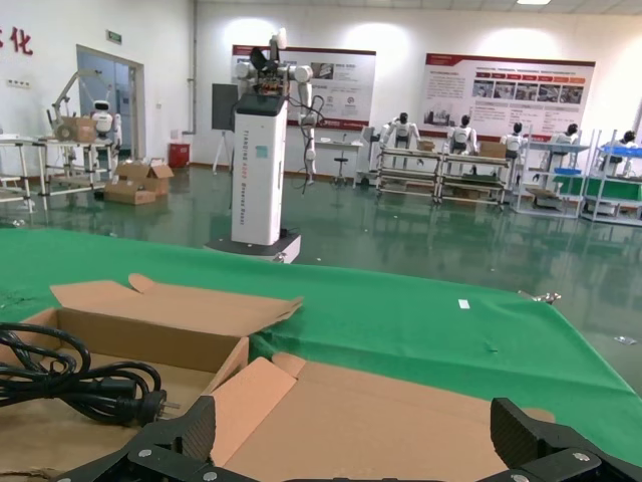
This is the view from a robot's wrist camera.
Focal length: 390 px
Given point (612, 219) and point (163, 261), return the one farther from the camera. Point (612, 219).
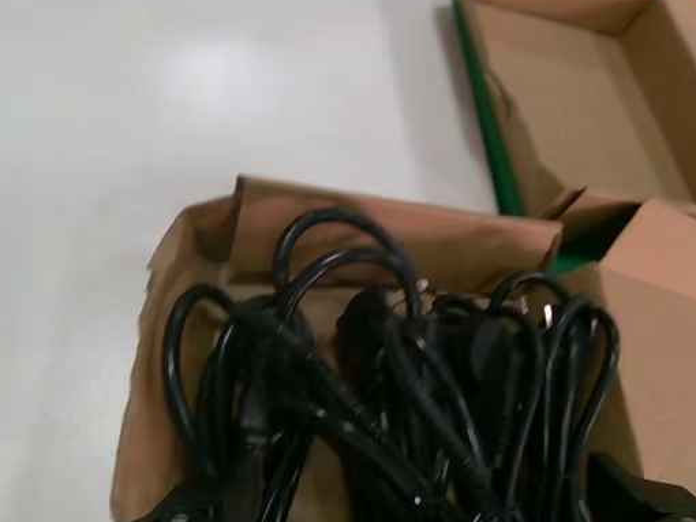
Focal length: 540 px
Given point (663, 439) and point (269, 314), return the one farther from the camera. Point (663, 439).
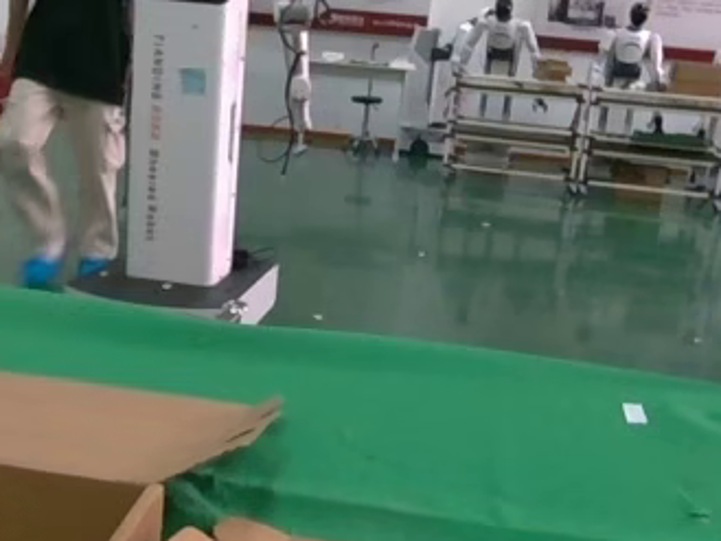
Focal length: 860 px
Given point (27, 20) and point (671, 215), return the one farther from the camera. Point (671, 215).
